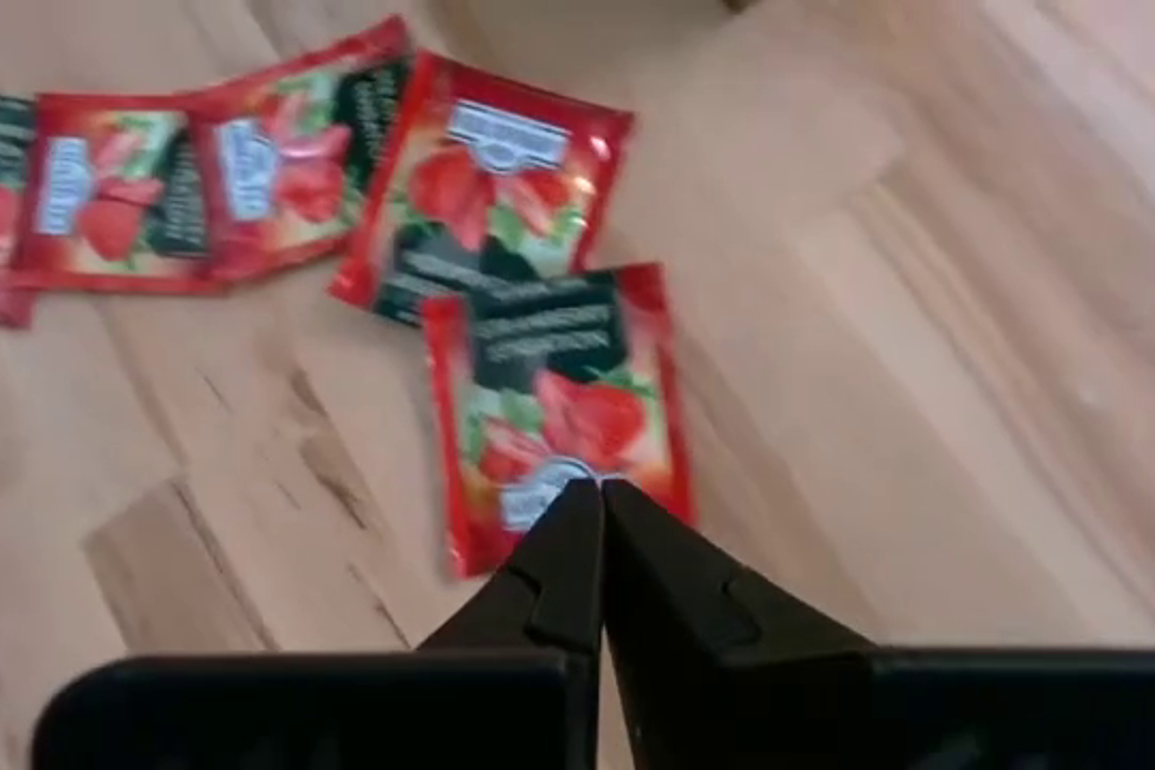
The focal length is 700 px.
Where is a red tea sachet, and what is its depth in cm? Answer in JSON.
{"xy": [552, 349], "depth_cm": 18.4}
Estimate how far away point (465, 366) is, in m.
0.190
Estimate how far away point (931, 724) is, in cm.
3.6
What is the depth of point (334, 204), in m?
0.203
